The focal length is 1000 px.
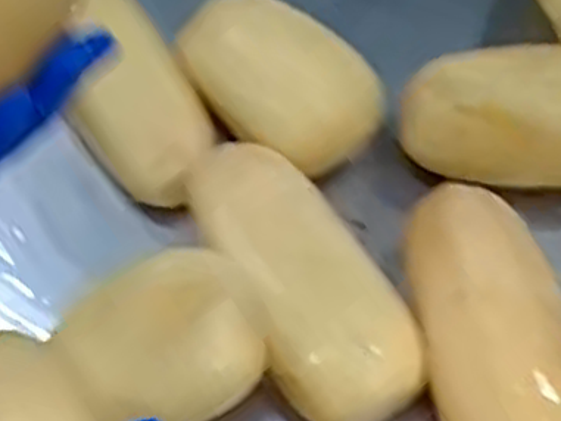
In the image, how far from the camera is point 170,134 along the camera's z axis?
569 millimetres

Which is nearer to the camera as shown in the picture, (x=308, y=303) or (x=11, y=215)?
(x=308, y=303)

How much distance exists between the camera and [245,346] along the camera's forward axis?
1.571 feet

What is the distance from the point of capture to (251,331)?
1.575 feet

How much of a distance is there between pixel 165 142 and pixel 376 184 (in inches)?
5.37

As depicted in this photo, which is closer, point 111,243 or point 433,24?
point 111,243

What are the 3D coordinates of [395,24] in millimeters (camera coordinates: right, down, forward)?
(86, -141, 763)

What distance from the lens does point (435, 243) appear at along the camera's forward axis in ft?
1.682

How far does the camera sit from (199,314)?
1.560 ft

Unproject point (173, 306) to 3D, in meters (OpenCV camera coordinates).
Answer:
(-0.051, 0.046, 0.473)

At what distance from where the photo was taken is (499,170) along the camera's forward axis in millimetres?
563

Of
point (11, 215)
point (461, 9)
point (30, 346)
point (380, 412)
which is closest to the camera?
point (30, 346)

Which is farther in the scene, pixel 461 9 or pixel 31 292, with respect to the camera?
pixel 461 9

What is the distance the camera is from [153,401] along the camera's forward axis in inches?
18.16

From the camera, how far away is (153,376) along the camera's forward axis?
18.23 inches

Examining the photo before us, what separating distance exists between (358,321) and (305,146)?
12.2 cm

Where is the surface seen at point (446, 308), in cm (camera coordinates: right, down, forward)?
(8.1, 4.8, 49.5)

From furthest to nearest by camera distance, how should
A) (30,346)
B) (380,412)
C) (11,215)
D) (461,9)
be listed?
(461,9) → (11,215) → (380,412) → (30,346)

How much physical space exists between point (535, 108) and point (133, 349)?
25.0cm

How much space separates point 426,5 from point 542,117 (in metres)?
0.241

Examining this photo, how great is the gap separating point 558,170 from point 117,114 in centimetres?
24.8

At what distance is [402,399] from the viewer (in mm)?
492

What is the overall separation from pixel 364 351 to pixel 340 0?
35.5 centimetres
